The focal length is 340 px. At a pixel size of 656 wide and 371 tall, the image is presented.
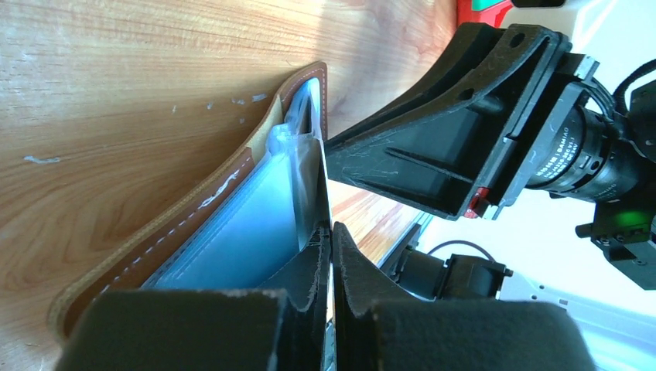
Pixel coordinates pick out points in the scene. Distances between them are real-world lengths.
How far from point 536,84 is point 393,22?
0.124m

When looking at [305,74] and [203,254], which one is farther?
[305,74]

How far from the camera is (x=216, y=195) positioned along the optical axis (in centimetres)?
11.8

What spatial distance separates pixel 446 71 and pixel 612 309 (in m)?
0.377

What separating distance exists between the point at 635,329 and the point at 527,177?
32.8cm

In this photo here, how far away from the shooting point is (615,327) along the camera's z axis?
35.9cm

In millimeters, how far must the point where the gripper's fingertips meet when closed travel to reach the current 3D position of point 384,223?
255

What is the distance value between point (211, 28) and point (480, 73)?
0.122m

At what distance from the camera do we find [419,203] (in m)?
0.180

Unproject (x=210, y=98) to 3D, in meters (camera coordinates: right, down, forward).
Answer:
(-0.044, -0.032, 0.118)

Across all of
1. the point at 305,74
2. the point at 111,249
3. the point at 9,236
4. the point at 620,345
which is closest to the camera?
the point at 9,236

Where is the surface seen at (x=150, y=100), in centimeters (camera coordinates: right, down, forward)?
(-5.5, -2.6, 9.9)

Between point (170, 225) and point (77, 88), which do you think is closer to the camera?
point (77, 88)

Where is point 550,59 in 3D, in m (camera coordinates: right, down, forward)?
(0.098, -0.059, 0.150)

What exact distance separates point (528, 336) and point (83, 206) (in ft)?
0.348

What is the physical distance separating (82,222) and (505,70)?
0.171m

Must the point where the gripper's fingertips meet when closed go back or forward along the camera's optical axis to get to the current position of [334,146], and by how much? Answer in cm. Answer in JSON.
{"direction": "forward", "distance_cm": 3.0}

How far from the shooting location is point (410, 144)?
6.76 inches

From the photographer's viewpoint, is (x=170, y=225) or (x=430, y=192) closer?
(x=170, y=225)

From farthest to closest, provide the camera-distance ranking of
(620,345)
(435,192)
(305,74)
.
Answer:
(620,345) > (435,192) > (305,74)

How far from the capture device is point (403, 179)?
18.1 cm

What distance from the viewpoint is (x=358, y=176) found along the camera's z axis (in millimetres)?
178

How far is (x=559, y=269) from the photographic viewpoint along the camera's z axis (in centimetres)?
66.4

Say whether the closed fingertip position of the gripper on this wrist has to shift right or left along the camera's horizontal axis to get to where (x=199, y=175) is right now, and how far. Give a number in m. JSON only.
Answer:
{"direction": "left", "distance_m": 0.049}

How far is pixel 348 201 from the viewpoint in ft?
0.879

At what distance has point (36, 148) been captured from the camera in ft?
0.255

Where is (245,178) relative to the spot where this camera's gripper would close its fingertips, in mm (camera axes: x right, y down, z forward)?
(-32, -22, -23)
